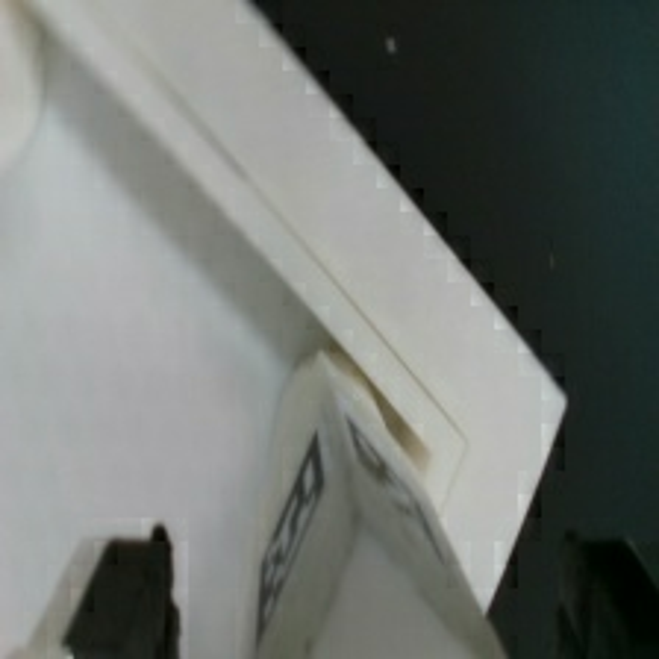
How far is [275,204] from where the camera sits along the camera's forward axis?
4.49 inches

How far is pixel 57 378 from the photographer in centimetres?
13.7

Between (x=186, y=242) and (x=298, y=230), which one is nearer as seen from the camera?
(x=298, y=230)

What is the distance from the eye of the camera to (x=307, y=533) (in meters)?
0.077

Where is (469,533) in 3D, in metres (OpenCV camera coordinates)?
(0.036, 0.032, 0.126)

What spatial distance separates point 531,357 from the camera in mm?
124

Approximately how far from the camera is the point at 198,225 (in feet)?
0.450

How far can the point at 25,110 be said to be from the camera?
0.124 meters

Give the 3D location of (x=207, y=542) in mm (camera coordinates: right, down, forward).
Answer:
(-40, 38, 145)

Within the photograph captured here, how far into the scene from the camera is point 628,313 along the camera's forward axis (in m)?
0.157

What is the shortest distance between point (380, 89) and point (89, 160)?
8.6 centimetres

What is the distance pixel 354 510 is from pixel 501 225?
10.6 centimetres

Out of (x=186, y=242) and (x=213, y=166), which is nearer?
(x=213, y=166)

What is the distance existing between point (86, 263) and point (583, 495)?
0.543 ft

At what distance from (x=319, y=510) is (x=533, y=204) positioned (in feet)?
0.351

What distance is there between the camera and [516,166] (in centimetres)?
14.9

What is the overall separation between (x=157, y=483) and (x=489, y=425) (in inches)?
3.86

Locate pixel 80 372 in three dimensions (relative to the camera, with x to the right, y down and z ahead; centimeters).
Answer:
(-7.5, 0.8, 13.8)

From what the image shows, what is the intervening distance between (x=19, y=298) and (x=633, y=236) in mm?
192

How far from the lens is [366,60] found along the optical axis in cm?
14.1
